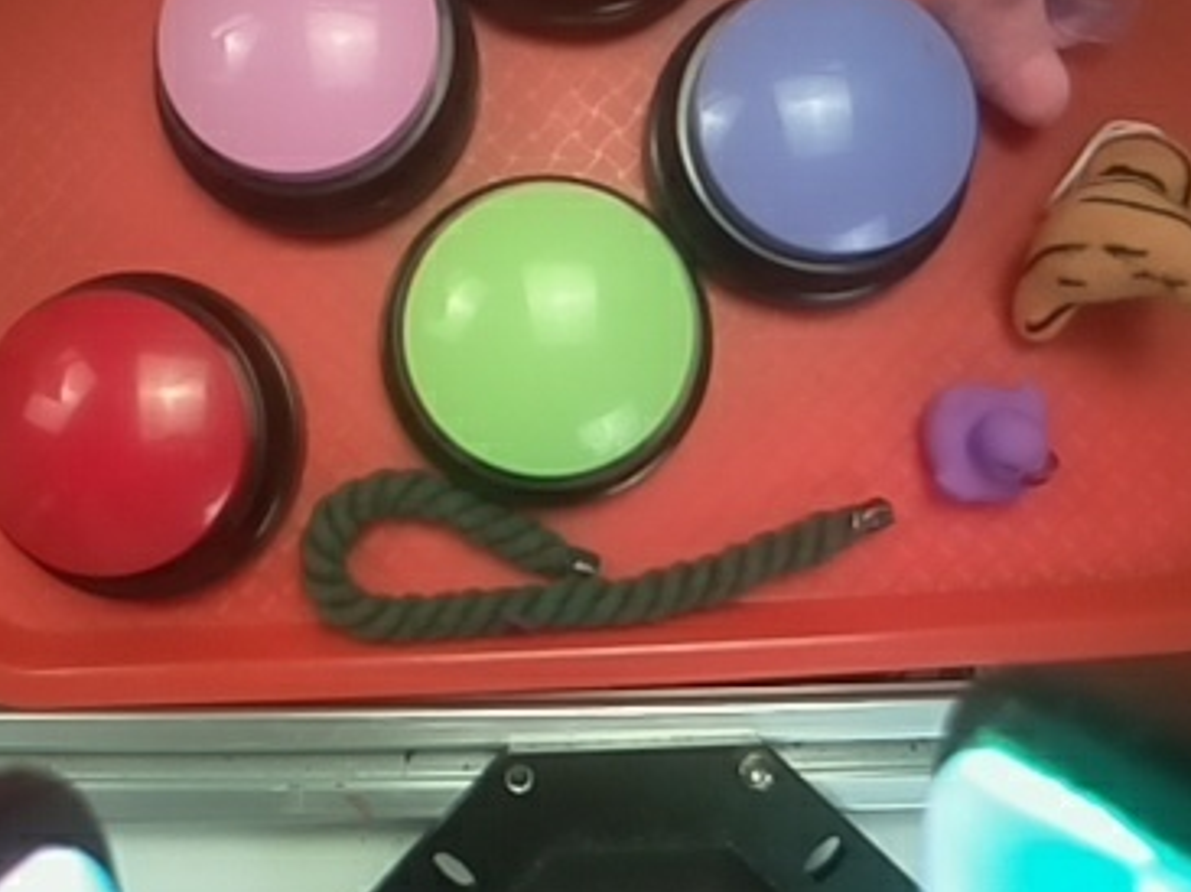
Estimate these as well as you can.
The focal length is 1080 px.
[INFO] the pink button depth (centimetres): 26.4
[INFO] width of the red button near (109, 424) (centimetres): 7.2
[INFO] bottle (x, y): not in view
